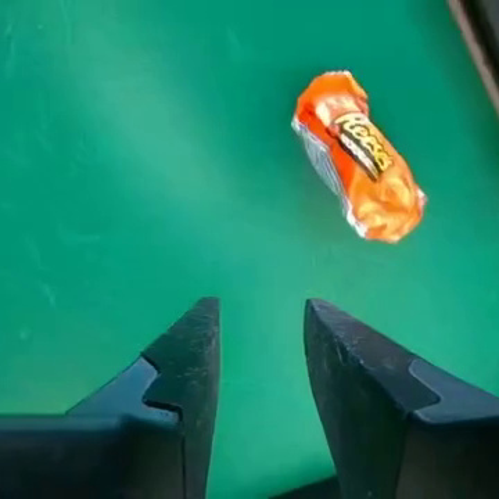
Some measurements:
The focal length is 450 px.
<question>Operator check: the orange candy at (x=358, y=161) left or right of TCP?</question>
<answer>Right, I think.</answer>
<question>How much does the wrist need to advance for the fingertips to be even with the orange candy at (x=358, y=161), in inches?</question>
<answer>Around 3.4 inches forward.</answer>
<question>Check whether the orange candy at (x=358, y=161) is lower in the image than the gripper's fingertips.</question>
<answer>No.</answer>
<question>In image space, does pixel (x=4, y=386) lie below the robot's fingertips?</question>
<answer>Yes.</answer>
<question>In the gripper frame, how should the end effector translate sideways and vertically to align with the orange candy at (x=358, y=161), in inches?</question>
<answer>Go 1.6 inches right and 1.0 inches up.</answer>
